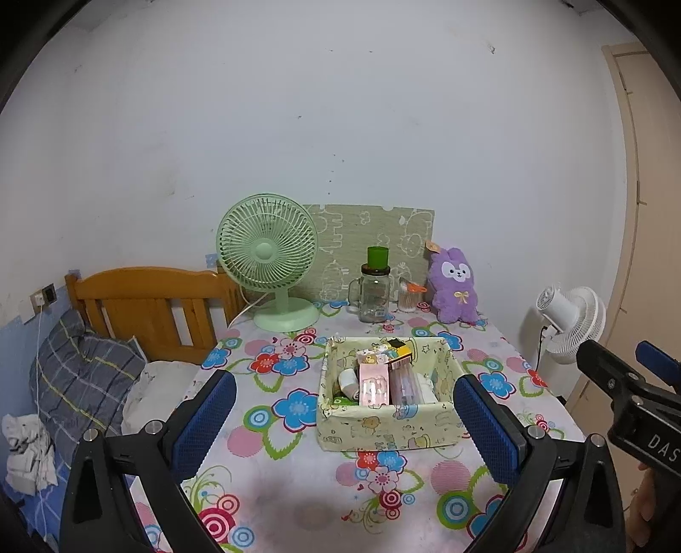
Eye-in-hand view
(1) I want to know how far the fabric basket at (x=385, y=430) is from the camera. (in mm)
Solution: approximately 285 mm
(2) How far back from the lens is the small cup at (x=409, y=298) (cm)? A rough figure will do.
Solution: approximately 71 cm
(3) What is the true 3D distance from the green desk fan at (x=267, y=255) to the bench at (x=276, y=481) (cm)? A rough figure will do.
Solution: approximately 40 cm
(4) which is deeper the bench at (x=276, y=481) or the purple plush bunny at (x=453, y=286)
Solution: the purple plush bunny
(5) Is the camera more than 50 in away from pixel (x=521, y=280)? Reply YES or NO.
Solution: NO
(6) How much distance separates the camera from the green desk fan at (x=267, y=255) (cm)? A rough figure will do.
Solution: approximately 50 cm
